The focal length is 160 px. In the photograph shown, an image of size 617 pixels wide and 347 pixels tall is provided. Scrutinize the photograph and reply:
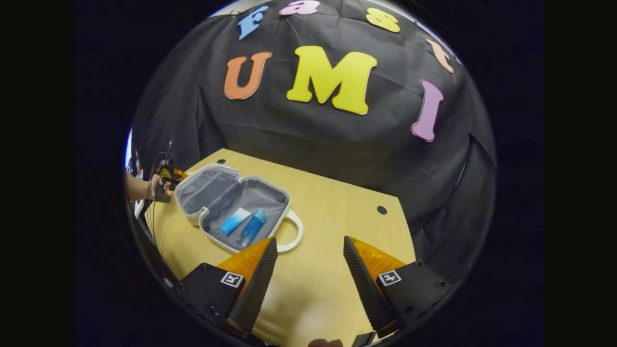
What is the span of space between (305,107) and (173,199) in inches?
27.99

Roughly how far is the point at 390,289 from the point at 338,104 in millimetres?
740

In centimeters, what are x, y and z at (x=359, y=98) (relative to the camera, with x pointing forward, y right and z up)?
(61.7, 22.5, 38.4)

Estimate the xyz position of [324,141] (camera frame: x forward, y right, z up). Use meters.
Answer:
(0.758, 0.075, 0.177)

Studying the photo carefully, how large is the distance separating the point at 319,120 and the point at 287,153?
25.5 centimetres

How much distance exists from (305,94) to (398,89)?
426mm

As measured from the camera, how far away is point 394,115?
0.604m

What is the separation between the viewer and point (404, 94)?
539 millimetres

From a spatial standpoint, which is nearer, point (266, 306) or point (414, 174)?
point (266, 306)

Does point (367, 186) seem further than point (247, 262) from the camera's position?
Yes

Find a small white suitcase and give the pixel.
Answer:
(192, 212)

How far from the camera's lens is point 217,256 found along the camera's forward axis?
31.8 cm

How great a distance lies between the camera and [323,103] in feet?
2.185

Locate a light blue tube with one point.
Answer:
[235,221]

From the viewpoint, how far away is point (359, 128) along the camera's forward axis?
68.5 cm

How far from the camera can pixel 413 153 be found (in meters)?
0.668

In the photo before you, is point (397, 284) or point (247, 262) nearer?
point (397, 284)

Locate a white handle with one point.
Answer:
[292, 237]

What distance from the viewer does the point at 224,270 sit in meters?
0.071

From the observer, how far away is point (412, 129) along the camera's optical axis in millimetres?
608

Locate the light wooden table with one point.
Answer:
[339,290]
